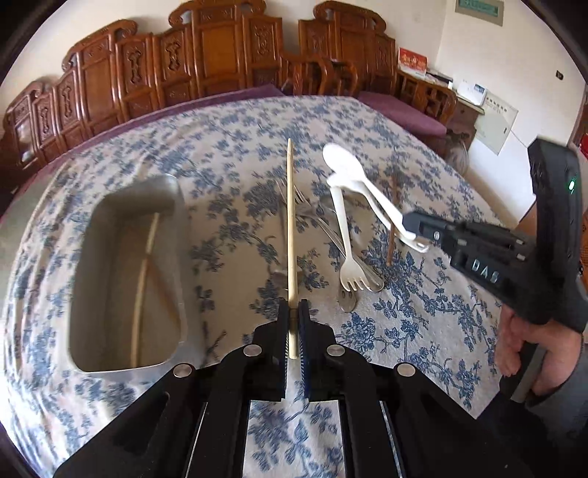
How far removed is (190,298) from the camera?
0.544 feet

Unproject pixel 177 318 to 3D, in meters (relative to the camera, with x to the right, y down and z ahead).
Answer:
(-0.108, 0.063, 0.183)

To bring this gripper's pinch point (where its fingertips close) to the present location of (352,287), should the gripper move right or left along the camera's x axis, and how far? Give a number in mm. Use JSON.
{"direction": "right", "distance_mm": 58}

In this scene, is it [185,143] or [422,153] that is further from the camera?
[422,153]

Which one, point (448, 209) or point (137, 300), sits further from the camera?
point (448, 209)

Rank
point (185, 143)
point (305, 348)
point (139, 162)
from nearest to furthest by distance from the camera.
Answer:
point (305, 348), point (139, 162), point (185, 143)

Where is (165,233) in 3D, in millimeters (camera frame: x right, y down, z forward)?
(-151, -20, 237)

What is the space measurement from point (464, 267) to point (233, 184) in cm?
28.5

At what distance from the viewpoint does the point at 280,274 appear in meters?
0.219

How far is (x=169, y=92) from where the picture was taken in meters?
0.841

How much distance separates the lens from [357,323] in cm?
19.2

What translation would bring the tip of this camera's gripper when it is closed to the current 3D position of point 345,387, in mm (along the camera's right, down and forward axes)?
(17, 9, -69)

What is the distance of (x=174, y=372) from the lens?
0.212 ft

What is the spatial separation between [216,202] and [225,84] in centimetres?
108.5

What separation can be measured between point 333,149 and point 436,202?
19.8 cm

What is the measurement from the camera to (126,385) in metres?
0.136

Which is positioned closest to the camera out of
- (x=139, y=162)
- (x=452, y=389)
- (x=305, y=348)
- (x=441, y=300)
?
(x=305, y=348)

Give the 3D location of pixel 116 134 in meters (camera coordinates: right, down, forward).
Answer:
(-0.840, -0.550, 0.718)

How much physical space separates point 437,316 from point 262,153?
345 mm

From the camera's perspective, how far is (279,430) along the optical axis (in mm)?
134

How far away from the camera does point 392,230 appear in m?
0.260

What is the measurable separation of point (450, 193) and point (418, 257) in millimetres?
198

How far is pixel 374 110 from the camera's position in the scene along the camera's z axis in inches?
22.20

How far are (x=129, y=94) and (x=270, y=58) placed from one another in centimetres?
79.1

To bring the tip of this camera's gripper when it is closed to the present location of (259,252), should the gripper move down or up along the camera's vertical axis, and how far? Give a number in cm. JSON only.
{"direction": "up", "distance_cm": 3.3}

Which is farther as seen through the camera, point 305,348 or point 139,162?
point 139,162

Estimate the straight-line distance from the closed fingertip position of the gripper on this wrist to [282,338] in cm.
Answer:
4.2
